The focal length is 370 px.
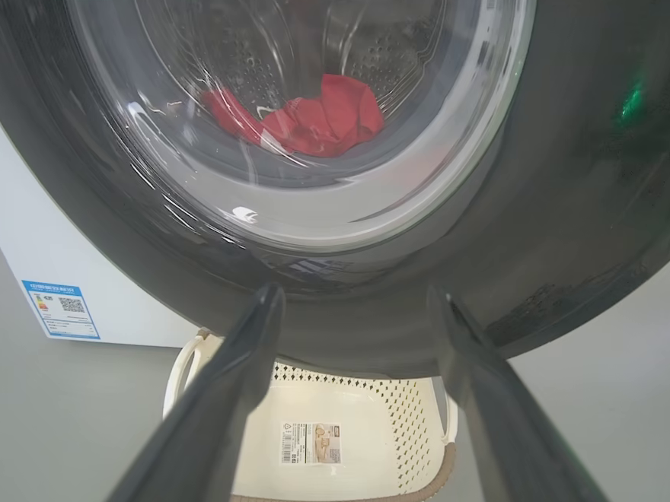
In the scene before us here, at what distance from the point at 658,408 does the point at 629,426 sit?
11.0cm

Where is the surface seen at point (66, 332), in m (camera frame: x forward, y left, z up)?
(0.501, 0.357, -0.109)

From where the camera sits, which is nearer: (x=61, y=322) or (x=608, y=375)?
(x=61, y=322)

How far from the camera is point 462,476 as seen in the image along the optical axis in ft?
1.552

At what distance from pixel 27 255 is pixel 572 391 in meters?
0.849

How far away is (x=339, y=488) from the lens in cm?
43.5

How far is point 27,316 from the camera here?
1.700 feet

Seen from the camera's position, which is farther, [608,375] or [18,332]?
[608,375]

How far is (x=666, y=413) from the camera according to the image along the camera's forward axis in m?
0.649

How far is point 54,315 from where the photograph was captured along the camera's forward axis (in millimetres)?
481

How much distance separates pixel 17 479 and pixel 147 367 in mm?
169

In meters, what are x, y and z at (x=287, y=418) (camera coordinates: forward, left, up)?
(0.488, 0.062, -0.223)

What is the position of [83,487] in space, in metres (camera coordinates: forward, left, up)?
(0.387, 0.267, -0.251)

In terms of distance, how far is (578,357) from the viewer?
0.712 metres

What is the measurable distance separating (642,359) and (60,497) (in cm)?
102.8

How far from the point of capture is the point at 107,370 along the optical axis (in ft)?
1.601

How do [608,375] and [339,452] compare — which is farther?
[608,375]

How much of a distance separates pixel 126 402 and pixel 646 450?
815mm

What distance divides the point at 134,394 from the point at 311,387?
228mm

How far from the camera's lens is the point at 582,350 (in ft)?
2.391

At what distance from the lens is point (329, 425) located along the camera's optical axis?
1.620ft
